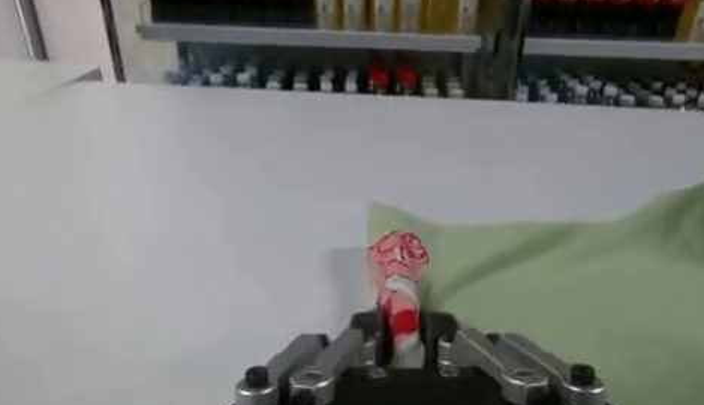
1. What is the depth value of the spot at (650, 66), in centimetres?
About 133.1 cm.
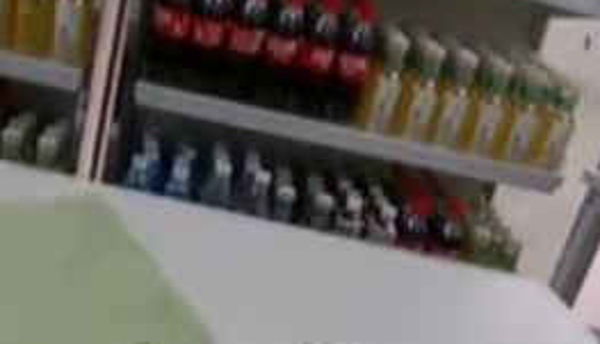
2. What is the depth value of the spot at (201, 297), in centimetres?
About 50.5 cm.
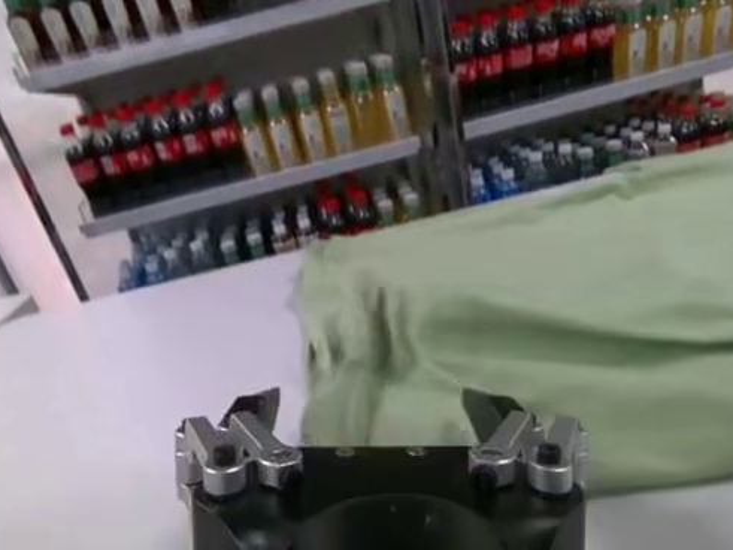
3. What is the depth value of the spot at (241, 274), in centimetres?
About 47.4 cm.
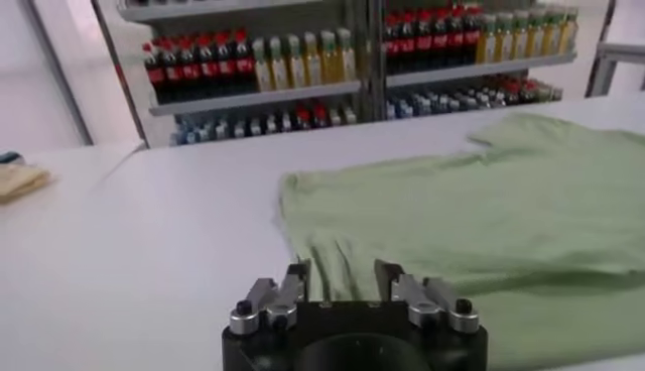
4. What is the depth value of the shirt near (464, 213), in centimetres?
About 39.3 cm.
